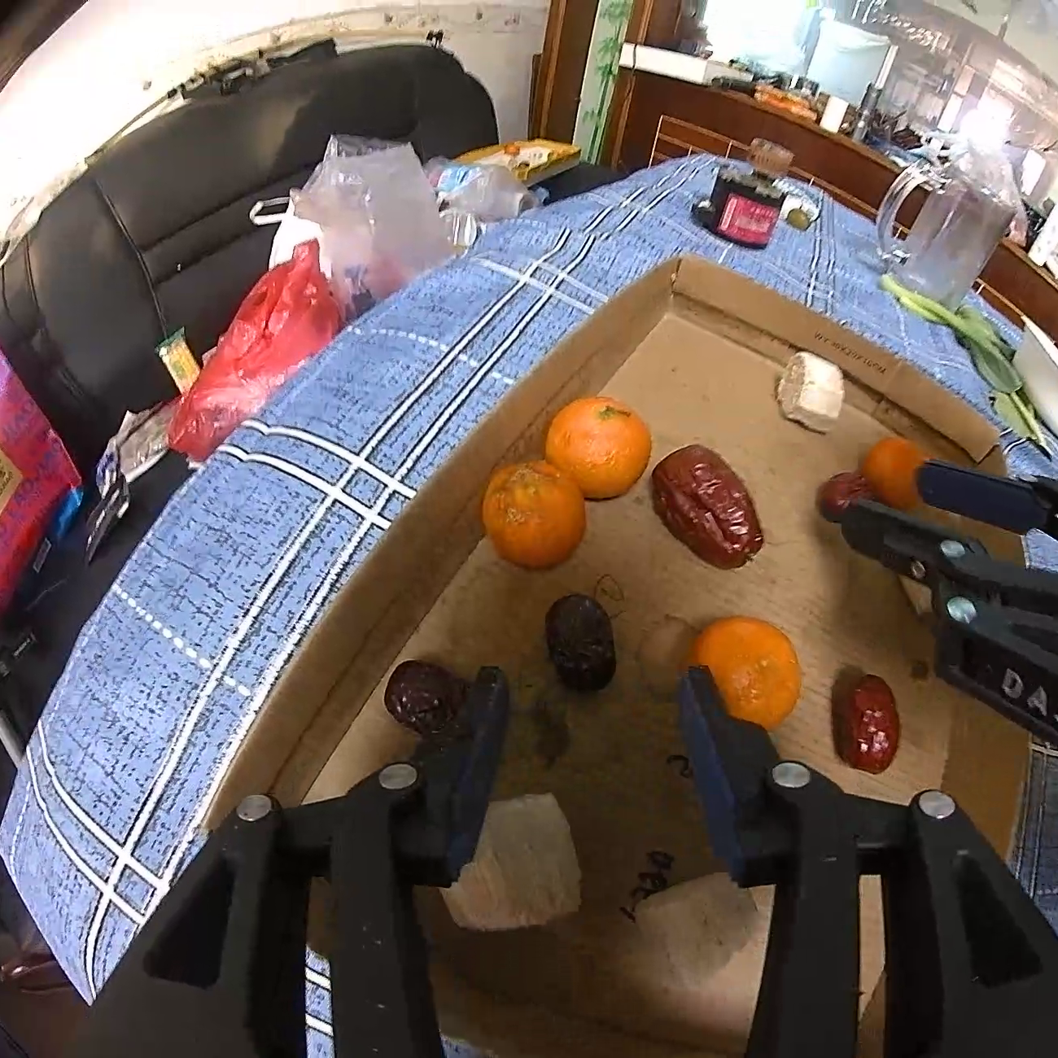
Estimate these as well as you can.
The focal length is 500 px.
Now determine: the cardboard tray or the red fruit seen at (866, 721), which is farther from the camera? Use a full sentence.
Of the cardboard tray and the red fruit seen at (866, 721), the camera is farther from the cardboard tray.
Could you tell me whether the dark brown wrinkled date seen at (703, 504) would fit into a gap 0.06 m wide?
yes
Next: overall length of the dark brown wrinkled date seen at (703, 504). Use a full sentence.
Tip to tip, the dark brown wrinkled date seen at (703, 504) measures about 0.043 m.
